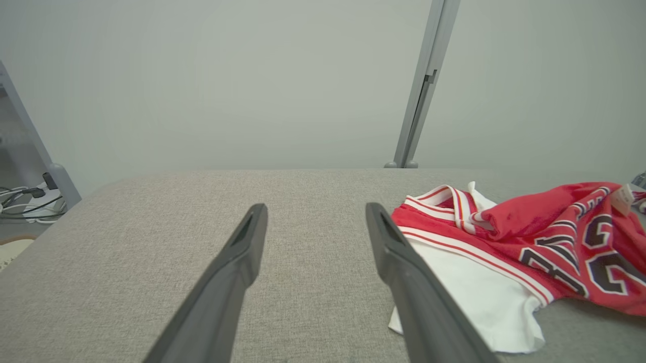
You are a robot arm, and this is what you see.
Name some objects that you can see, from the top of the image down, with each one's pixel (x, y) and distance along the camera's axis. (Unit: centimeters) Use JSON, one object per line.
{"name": "red jersey", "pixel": [570, 240], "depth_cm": 22.6}
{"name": "white cloth", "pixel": [500, 308], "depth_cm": 20.5}

